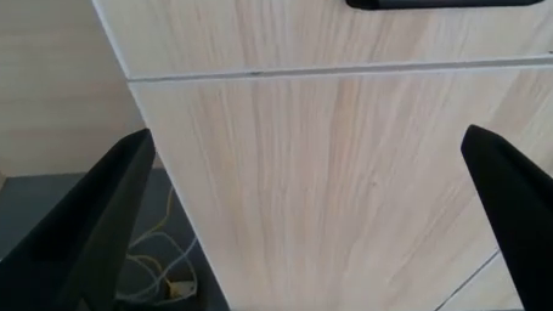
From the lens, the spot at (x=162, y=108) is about 0.357 metres away.
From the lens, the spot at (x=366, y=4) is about 0.267 metres away.
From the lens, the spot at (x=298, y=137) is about 0.391 metres away.
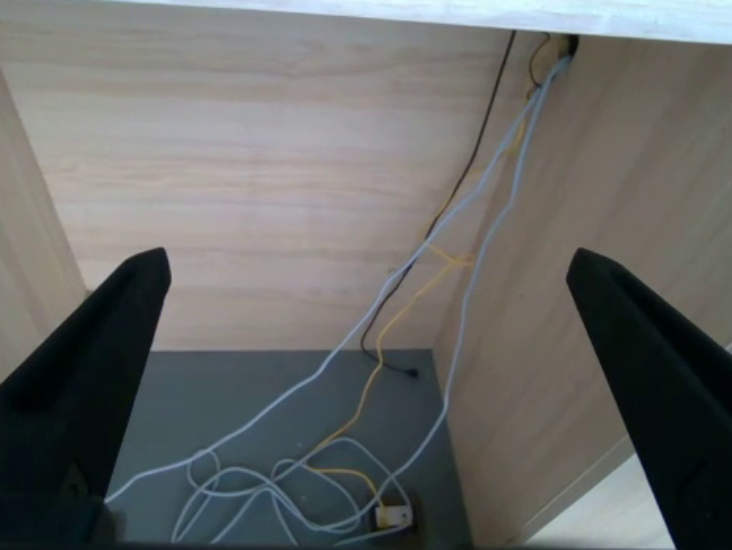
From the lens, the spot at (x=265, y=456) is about 0.979 metres away.
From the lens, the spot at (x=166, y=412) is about 0.999 metres away.
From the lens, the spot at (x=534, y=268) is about 0.749 metres away.
